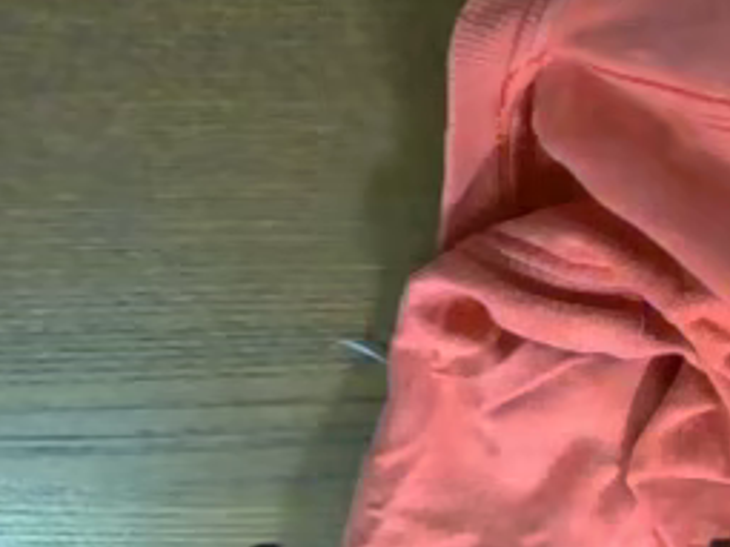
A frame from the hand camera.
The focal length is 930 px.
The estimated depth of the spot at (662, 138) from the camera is 17.6 cm.
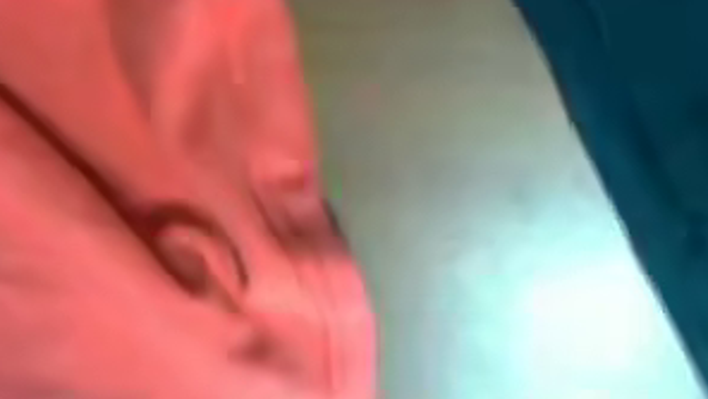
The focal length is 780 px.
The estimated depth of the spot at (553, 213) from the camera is 26.4 cm.
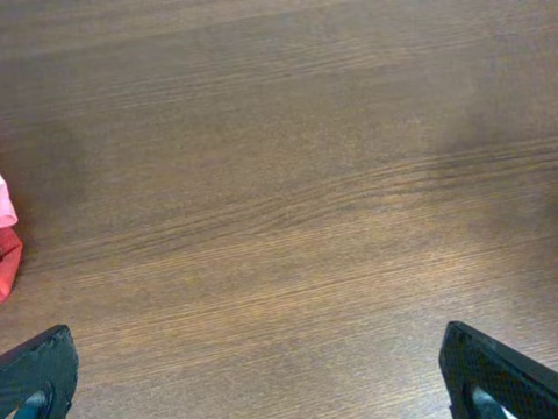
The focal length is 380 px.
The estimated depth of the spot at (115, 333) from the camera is 31.7 cm.
